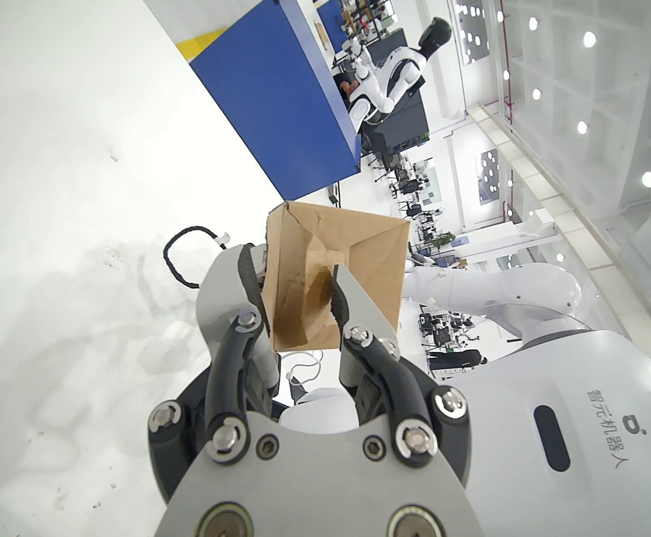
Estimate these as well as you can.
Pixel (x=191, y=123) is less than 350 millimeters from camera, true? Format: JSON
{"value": false}
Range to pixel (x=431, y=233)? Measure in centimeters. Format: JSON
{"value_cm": 703.8}
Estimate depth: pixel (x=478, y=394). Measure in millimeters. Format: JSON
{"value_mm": 350}
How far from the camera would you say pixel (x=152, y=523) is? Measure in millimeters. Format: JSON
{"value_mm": 246}
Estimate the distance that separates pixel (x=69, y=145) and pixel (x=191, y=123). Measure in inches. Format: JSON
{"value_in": 8.8}
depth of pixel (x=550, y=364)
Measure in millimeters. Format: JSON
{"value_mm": 313}
